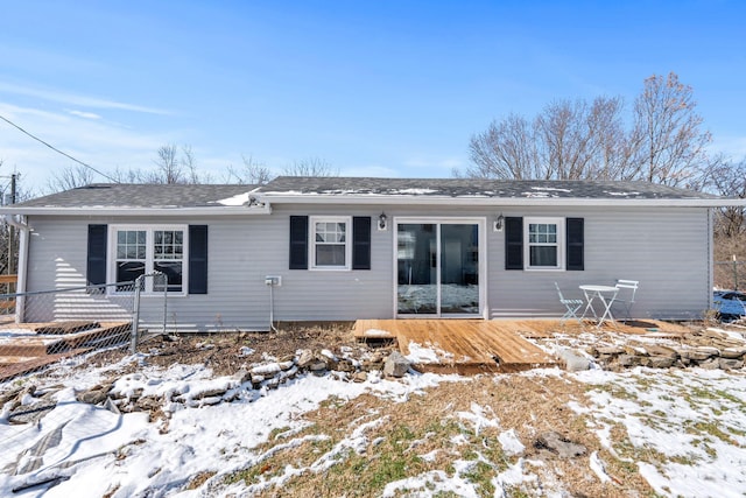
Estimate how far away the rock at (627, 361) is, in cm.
443.8
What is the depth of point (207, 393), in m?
3.408
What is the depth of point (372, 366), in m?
4.316
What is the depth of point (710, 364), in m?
4.496
